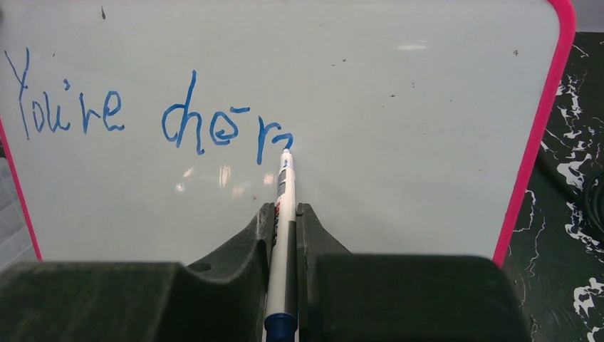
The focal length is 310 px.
the depth at the spot at (547, 241) (cm)? Roughly is fine.
33 centimeters
How far from the camera would you say the spot at (162, 135) is (cm)? Roughly is fine.
23 centimeters
Depth of the spot at (468, 135) from the viewer (cm)? Roughly is fine.
16 centimeters
The spot at (137, 117) or the spot at (225, 63): which one is farther away from the camera?
The spot at (137, 117)
